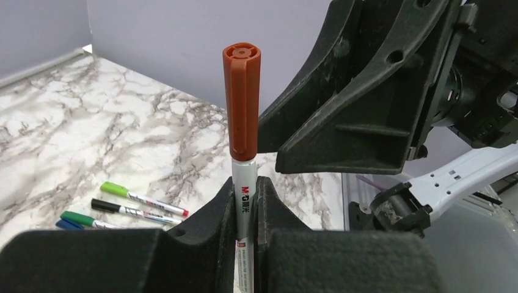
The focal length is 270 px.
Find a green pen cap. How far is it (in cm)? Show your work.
Position in the image: (110, 187)
Edge pixels: (101, 185), (126, 193)
Span in the image = √((126 - 101)² + (193 - 185)²) = 26 px
Physical span ≈ 4.0 cm
Distance = focal length × physical span / span in the image = 270 × 4.0 / 26 = 41.5 cm
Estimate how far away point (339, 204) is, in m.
0.580
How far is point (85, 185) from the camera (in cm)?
41.1
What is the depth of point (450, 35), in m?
0.137
